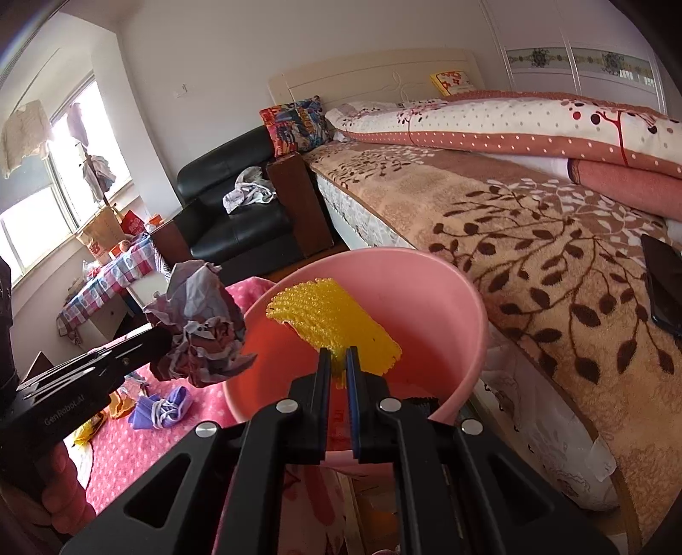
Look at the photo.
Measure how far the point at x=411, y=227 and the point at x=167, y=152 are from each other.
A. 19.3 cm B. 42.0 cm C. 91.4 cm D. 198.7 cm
D. 198.7 cm
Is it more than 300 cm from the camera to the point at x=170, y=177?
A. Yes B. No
B. No
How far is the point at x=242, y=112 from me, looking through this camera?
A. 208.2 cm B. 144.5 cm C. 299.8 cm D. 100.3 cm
B. 144.5 cm
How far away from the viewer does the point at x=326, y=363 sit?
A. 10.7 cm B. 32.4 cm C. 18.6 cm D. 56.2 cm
A. 10.7 cm
